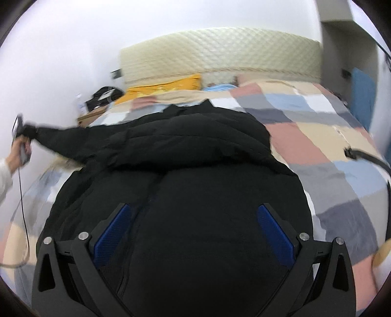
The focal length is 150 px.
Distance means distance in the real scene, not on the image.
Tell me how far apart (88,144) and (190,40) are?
1.004 m

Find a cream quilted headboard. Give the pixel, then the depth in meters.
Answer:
(220,51), 0.890 meters

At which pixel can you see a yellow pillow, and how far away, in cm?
(166, 85), 96.3 cm

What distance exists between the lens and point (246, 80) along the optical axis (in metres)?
0.861

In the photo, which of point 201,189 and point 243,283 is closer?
point 243,283

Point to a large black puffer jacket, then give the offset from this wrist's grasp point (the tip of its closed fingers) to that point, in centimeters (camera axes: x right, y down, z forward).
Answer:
(195, 156), offset (0.3, -4.6, 17.1)

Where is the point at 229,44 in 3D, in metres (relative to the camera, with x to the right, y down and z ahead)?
(0.258, -0.866, 0.838)

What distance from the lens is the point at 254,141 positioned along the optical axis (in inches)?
12.05

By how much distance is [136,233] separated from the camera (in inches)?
7.60

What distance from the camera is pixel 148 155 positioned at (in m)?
0.306

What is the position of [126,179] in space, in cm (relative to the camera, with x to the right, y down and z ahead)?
(-14.7, 4.1, 30.6)

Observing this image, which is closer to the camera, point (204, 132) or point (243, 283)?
point (243, 283)

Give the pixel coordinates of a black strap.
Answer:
(366, 159)

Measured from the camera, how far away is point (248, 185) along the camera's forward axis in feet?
0.858

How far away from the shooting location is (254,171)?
291 millimetres

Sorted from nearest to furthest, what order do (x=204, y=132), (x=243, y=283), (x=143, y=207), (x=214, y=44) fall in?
(x=243, y=283), (x=143, y=207), (x=204, y=132), (x=214, y=44)

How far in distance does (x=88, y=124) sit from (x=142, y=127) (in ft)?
3.857

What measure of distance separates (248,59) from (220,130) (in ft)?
3.202

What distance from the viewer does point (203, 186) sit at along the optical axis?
263 millimetres

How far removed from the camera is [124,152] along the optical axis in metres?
0.323

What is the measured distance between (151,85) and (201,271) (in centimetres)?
126.4

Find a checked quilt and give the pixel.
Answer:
(330, 151)
